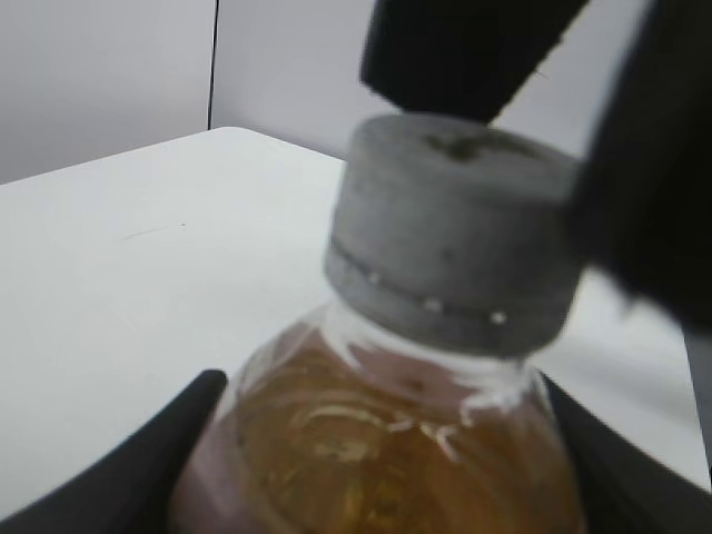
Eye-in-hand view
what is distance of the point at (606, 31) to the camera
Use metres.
0.563 m
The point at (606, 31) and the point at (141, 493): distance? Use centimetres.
62.0 cm
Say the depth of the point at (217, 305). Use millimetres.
394 mm
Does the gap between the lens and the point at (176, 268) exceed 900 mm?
No
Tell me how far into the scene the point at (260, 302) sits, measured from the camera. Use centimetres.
40.6 cm
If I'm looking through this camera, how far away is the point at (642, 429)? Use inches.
13.9 in
